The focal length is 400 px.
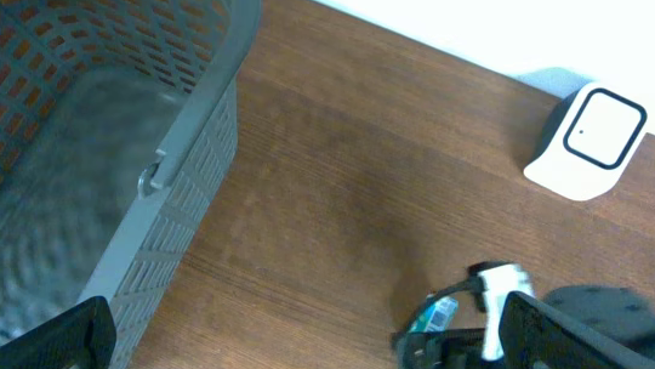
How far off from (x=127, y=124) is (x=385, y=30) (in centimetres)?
38.7

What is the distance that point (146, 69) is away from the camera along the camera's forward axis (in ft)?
1.585

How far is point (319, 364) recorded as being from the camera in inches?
18.48

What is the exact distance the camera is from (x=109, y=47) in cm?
46.2

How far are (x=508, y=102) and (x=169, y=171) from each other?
1.672 ft

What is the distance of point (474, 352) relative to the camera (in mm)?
321

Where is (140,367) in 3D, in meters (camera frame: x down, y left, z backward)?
(0.213, 0.219, -0.452)

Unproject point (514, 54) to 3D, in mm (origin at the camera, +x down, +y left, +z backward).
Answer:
(-179, -257, -546)

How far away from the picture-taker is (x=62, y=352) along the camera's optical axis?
0.077m

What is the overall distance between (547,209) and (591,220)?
0.060 m

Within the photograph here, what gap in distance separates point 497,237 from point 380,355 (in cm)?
21.5

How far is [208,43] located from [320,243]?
27.2 centimetres

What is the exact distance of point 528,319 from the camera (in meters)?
0.084

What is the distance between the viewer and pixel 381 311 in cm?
49.0

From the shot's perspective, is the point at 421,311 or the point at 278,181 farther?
the point at 278,181

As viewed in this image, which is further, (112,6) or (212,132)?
(112,6)

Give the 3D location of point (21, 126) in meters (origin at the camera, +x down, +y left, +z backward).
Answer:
(-0.068, 0.360, -0.443)

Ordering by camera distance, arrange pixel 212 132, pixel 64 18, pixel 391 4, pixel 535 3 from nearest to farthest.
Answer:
pixel 212 132 < pixel 64 18 < pixel 535 3 < pixel 391 4

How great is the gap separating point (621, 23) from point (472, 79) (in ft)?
0.589

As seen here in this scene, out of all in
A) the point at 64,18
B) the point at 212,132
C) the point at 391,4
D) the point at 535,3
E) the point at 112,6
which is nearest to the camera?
the point at 212,132

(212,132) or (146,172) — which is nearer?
(146,172)

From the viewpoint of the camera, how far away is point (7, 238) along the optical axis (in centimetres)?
45.0

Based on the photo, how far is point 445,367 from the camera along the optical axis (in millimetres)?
328
